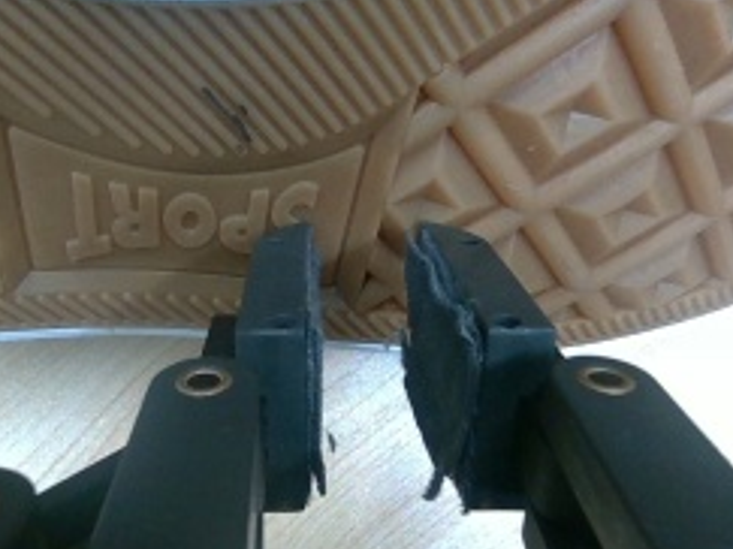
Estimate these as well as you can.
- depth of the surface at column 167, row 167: 10.0 cm
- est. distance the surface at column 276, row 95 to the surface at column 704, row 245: 9.3 cm
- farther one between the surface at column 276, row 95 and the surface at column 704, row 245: The surface at column 704, row 245
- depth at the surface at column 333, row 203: 11.0 cm
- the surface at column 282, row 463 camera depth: 8.3 cm
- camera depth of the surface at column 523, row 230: 12.3 cm
